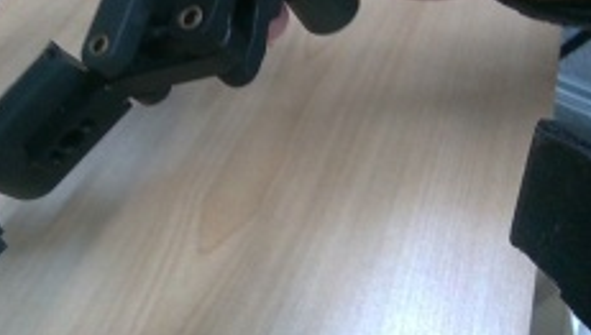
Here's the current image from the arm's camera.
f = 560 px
In this picture, how far from the camera is the surface at (272, 54), in centimeters? around 29.4 cm
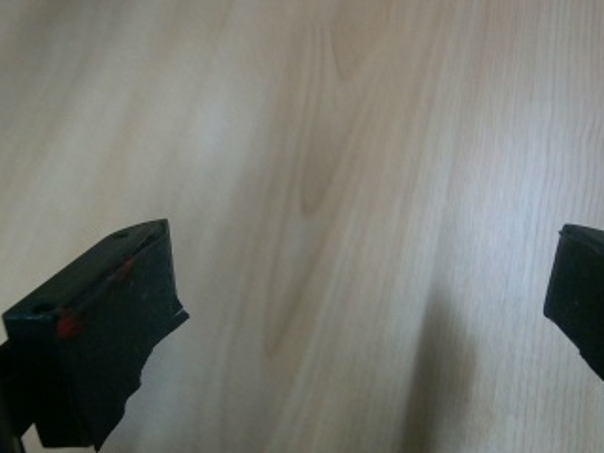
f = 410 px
In this picture, how far from the camera is the surface at (523, 321), in centimeters? around 12.8 cm
